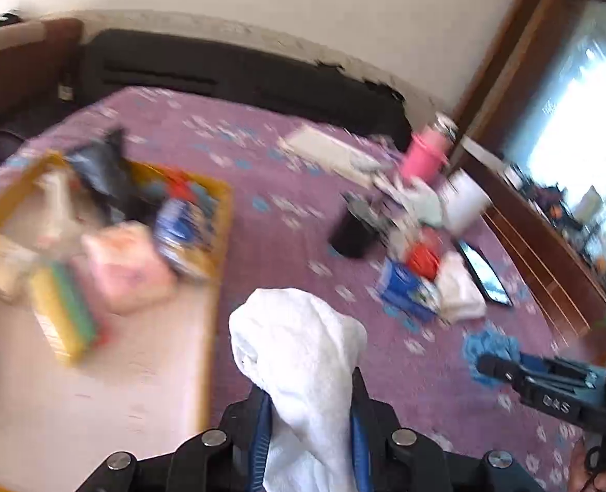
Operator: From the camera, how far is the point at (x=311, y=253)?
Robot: 359mm
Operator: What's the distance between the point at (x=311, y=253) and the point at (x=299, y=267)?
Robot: 33mm
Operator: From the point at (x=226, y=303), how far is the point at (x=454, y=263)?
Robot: 301mm
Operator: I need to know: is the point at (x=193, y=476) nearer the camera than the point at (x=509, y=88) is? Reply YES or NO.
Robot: YES
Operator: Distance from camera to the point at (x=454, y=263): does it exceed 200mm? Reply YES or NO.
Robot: YES
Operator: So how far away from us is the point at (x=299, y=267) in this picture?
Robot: 331mm
